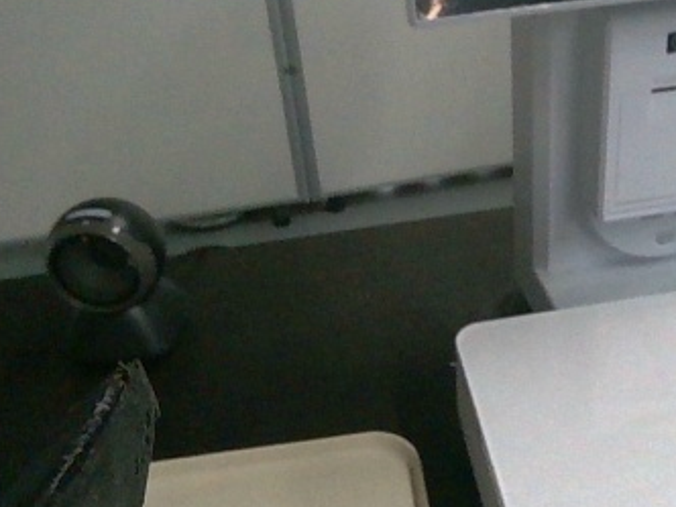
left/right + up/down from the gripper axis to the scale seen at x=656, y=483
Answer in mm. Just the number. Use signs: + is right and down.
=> [+120, +268]
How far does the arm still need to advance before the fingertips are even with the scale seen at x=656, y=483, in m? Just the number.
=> 0.220
